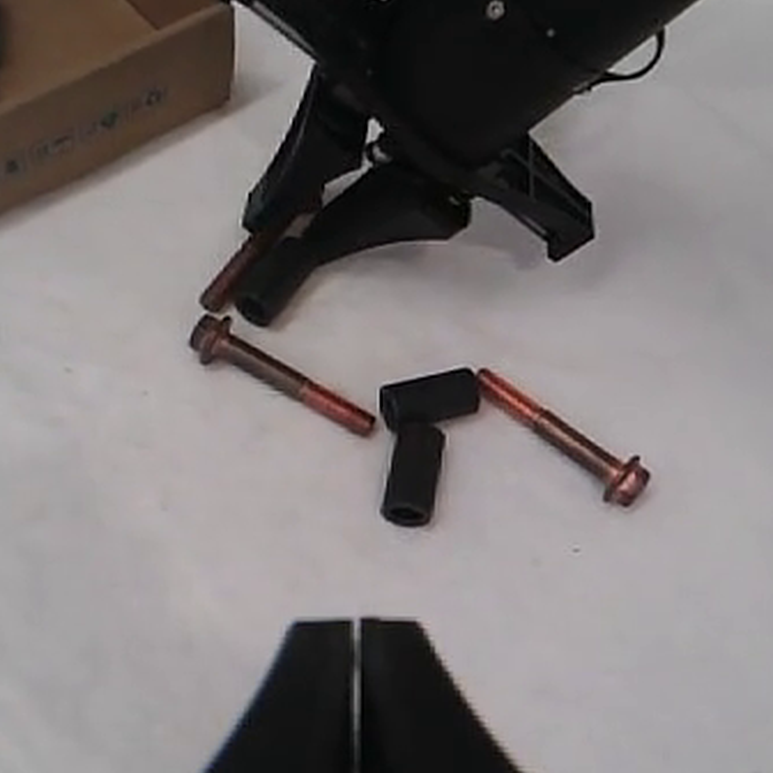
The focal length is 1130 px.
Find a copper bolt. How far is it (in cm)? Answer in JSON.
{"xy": [626, 479], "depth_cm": 40.0}
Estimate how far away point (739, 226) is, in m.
0.482
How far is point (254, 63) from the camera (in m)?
0.494
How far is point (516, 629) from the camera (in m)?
0.380
